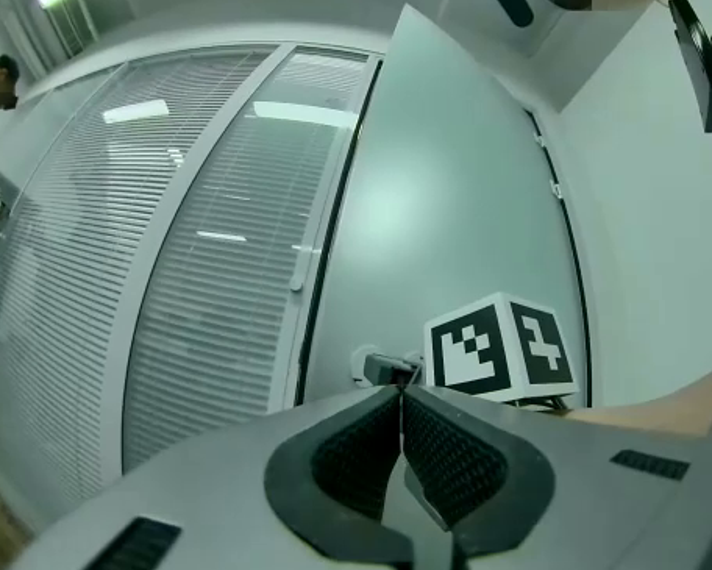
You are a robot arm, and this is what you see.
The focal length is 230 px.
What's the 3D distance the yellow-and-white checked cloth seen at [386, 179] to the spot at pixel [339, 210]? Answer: not in the image
